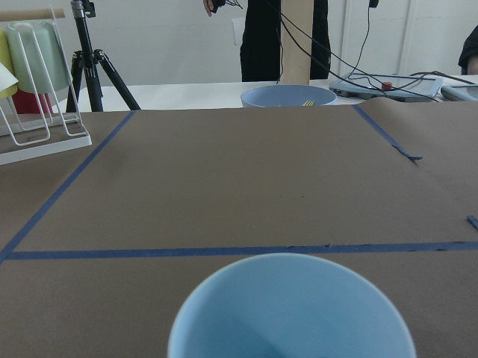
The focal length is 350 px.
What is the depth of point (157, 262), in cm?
27.3
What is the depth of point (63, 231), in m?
0.312
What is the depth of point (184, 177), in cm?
39.9
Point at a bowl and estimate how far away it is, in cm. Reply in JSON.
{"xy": [279, 95], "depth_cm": 79.3}
